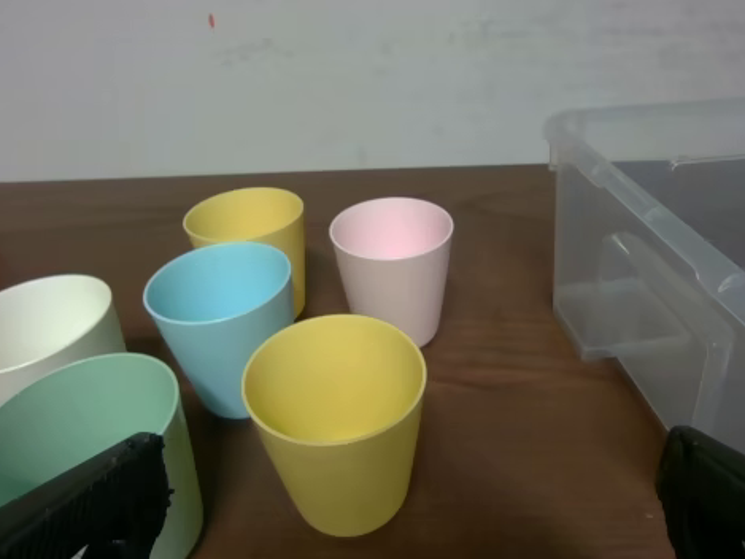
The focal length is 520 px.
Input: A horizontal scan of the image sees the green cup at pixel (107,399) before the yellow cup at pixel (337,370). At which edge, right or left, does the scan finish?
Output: right
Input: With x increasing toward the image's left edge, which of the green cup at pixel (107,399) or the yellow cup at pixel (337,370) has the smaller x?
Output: the yellow cup
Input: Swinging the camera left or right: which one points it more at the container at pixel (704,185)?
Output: right
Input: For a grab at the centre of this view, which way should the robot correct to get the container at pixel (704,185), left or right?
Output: right
